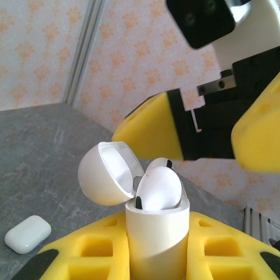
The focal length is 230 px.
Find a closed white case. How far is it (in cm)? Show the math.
Position in the image: (28, 233)
Endpoints: (19, 223), (37, 245)
Size in pixels = sqrt((37 - 19)^2 + (245 - 223)^2) = 28 px
True size ≈ 4.4 cm
Distance = focal length * true size / size in pixels = 230 * 4.4 / 28 = 36.1 cm
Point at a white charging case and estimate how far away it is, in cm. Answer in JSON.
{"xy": [157, 233], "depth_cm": 6.6}
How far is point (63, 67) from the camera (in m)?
0.777
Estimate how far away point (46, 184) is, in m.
0.459
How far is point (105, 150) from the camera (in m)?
0.076
